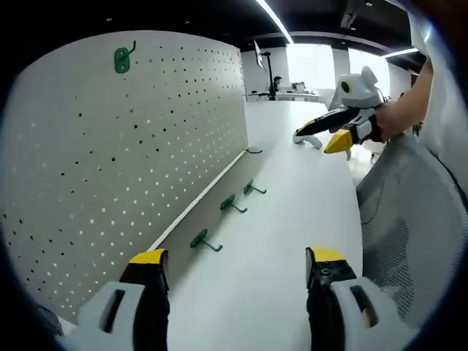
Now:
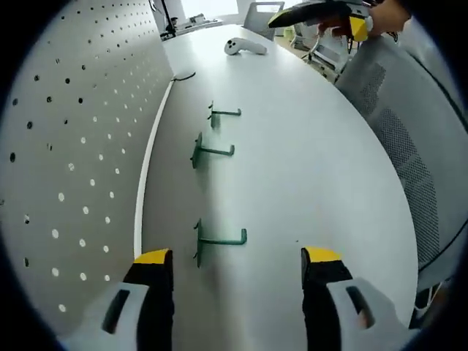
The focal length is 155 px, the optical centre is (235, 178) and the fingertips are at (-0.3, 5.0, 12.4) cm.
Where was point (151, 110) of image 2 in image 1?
[218, 166]
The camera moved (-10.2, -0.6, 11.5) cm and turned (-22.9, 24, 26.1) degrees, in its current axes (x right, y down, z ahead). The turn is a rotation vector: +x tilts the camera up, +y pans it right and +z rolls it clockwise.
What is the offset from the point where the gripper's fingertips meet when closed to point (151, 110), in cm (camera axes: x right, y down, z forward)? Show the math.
Same point in image 1: (218, 166)
Lens distortion: too large to triangulate
Depth ≈ 20.4 cm
Right of the camera ≈ -13.5 cm
Down from the camera ≈ -10.9 cm
Offset = (right, down, depth) - fingertips = (-13.5, -10.9, 20.4) - (-0.3, 5.0, 12.4) = (-13.2, -15.9, 8.0) cm
Is that point where the fingertips would close? no
